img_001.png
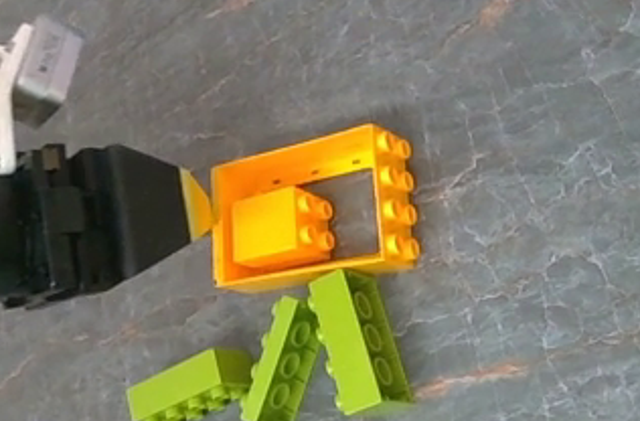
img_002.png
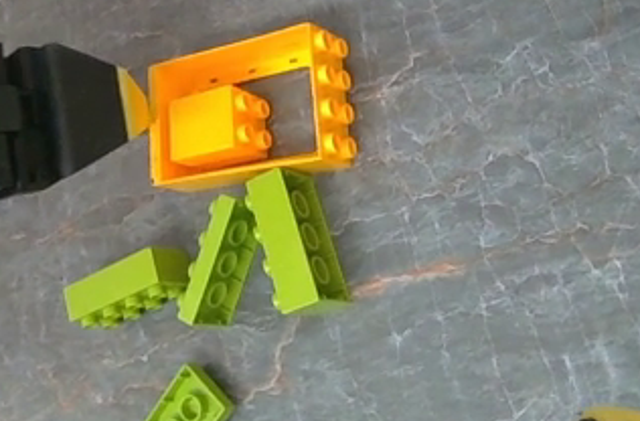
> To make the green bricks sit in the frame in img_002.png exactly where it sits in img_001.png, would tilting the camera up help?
yes
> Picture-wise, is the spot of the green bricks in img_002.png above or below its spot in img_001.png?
above
